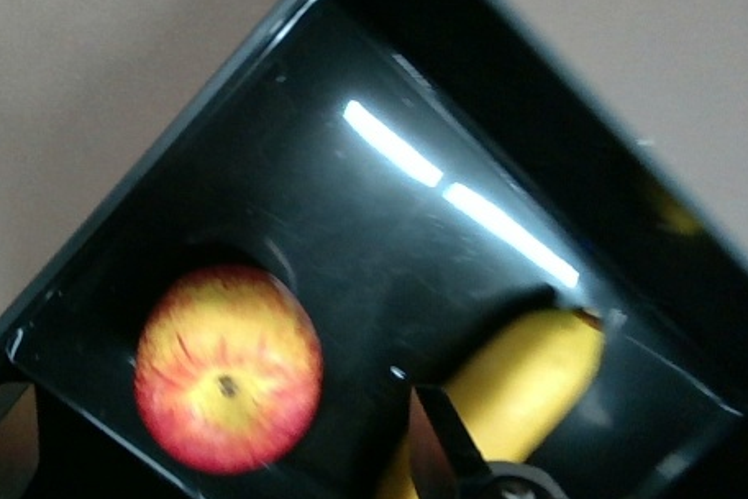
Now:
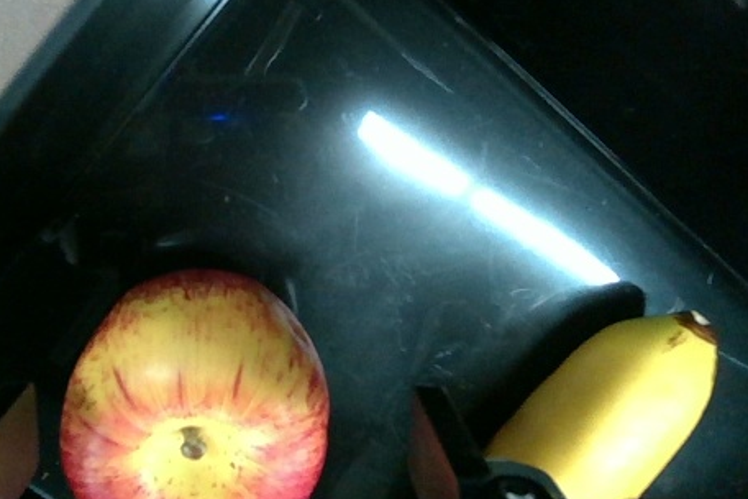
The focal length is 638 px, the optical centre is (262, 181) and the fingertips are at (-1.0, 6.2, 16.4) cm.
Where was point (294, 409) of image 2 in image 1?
[299, 366]
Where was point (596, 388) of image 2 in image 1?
[513, 360]
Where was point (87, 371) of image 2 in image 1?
[157, 335]
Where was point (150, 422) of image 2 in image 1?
[201, 372]
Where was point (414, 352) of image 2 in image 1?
[382, 328]
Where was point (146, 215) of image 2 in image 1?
[188, 220]
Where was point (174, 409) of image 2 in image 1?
[219, 363]
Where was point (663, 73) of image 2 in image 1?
[561, 147]
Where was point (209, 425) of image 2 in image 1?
[240, 375]
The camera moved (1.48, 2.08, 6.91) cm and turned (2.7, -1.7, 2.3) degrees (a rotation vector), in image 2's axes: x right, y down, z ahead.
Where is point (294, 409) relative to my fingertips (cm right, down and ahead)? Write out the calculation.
Same point in image 1: (299, 366)
Lens distortion: small
Corrected for the turn = (299, 366) rotated by (-2.7, 1.7, -2.3) degrees = (327, 397)
Disparity in x = 327 − 294 = 33 px
Pixels from centre = 327 − 262 = 65 px
Depth = (focal length × move right − pixels from centre × move ahead) / disparity = (638 × 1.48 − 65 × 6.91) / 33 = (944.24 − 449.15) / 33 = 495.09 / 33 = 15.0 cm
Right of the camera = (x − centre x) × depth / focal length = (294 − 262) × 15.0 / 638 = 0.8 cm
Down from the camera = (y − centre y) × depth / focal length = (409 − 181) × 15.0 / 638 = 5.4 cm
From the fingertips = (right, down, depth) − fingertips = (0.8, 5.4, 15.0) − (-1.0, 6.2, 16.4) = (1.8, -0.8, -1.4) cm
Would the fingertips close on that exact spot? yes
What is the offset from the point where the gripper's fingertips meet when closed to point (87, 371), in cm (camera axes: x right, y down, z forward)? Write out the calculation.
Same point in image 1: (157, 335)
Lens distortion: small
Corrected for the turn = (157, 335) rotated by (-2.7, 1.7, -2.3) degrees = (182, 370)
Disparity in x = 182 − 87 = 95 px
Pixels from centre = 182 − 262 = -80 px
Depth = (focal length × move right − pixels from centre × move ahead) / disparity = (638 × 1.48 − (-80) × 6.91) / 95 = (944.24 − (-552.8)) / 95 = 1497.04 / 95 = 15.8 cm
Right of the camera = (x − centre x) × depth / focal length = (87 − 262) × 15.8 / 638 = -4.3 cm
Down from the camera = (y − centre y) × depth / focal length = (371 − 181) × 15.8 / 638 = 4.7 cm
From the fingertips = (right, down, depth) − fingertips = (-4.3, 4.7, 15.8) − (-1.0, 6.2, 16.4) = (-3.3, -1.5, -0.6) cm
Would the fingertips close on that exact spot? maybe
